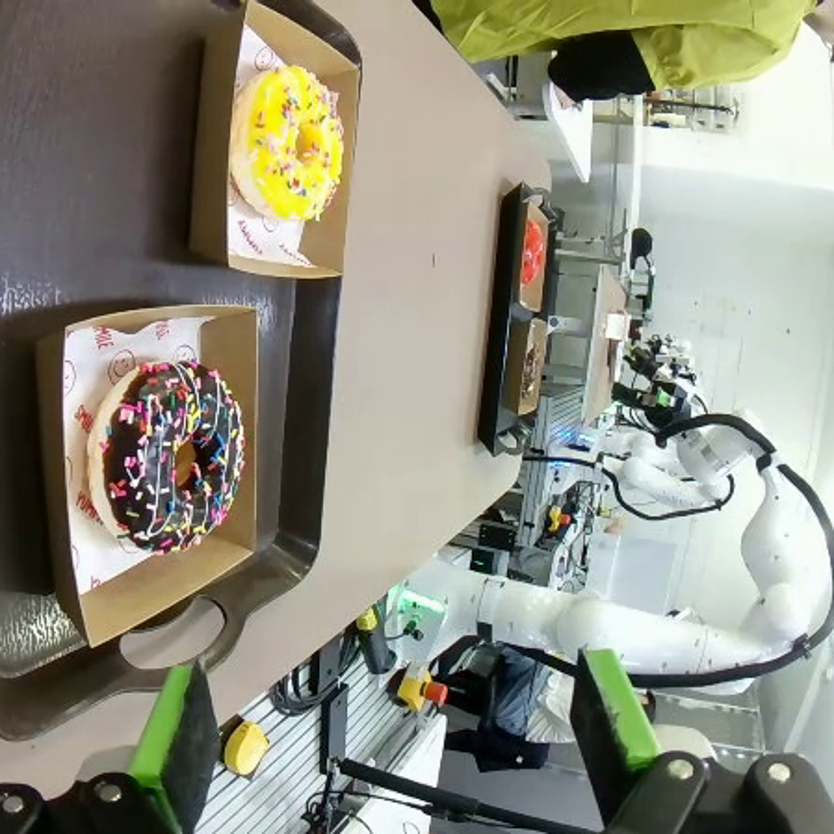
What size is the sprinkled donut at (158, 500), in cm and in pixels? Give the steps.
Real span ≈ 8.8 cm
Edges: (166, 363), (166, 550)
Apparent span = 550 - 363 = 187 px
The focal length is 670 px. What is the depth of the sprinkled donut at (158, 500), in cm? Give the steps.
Distance = focal length × real span / apparent span = 670 × 8.8 / 187 = 31.5 cm
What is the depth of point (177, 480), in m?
0.31
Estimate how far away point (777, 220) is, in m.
4.15
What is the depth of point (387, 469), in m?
0.65
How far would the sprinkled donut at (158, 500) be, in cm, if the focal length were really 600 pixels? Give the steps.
Distance = focal length × real span / apparent span = 600 × 8.8 / 187 = 28.2 cm
